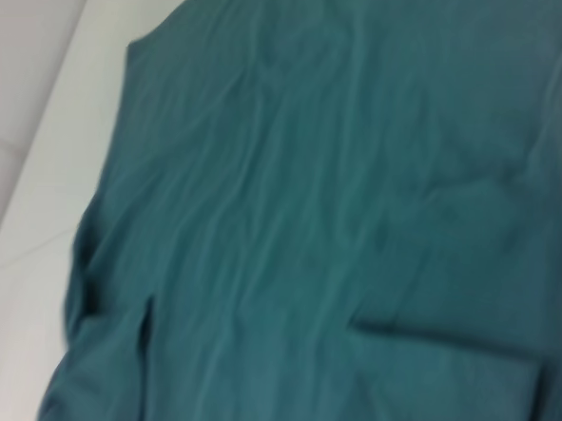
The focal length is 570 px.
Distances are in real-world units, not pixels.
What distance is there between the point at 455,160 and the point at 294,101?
0.172 meters

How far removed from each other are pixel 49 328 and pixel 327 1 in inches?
16.32

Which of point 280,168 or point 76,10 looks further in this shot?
point 76,10

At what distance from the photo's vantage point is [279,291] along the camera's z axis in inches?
14.22

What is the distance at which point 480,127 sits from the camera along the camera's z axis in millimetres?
302

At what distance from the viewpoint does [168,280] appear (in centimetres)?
46.0

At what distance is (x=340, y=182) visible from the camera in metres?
0.364

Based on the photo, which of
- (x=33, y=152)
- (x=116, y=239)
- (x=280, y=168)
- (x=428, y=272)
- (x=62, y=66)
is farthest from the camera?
(x=62, y=66)

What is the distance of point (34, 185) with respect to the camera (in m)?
0.849

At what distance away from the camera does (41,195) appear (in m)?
0.807

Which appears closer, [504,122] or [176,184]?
[504,122]

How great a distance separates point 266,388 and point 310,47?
0.877 ft

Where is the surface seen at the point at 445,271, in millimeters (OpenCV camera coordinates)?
(80, 30, 280)

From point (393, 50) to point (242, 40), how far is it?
211 mm

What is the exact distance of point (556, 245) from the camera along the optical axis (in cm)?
24.6

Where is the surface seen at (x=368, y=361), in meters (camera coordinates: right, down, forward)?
(0.044, 0.076, 0.288)

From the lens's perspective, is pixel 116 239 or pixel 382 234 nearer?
pixel 382 234

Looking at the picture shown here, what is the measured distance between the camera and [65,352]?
1.645 feet

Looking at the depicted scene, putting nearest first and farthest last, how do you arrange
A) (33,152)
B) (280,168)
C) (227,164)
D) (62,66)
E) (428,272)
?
(428,272), (280,168), (227,164), (33,152), (62,66)

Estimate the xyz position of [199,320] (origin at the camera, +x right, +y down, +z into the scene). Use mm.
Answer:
(-58, 78, 408)

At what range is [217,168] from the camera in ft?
1.590

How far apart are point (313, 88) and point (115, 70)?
0.462 meters

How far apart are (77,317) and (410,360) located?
33.6 centimetres
